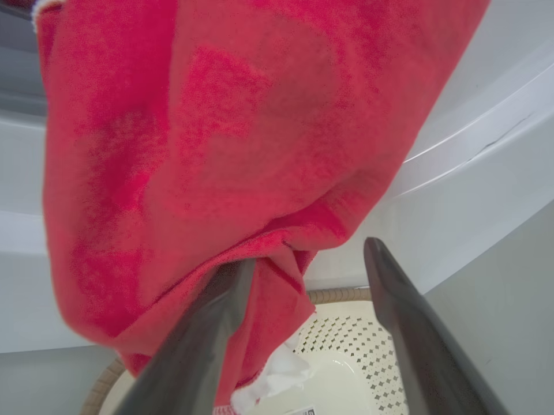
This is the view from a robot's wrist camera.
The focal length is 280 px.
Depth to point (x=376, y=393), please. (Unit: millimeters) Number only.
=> 290
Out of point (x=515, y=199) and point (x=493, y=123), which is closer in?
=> point (x=493, y=123)
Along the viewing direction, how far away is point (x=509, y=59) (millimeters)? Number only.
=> 120
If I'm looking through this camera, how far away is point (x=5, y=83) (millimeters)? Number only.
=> 118
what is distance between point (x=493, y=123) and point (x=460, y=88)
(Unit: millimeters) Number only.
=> 27
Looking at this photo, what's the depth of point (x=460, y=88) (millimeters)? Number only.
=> 132
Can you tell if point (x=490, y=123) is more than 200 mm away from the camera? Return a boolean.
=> False
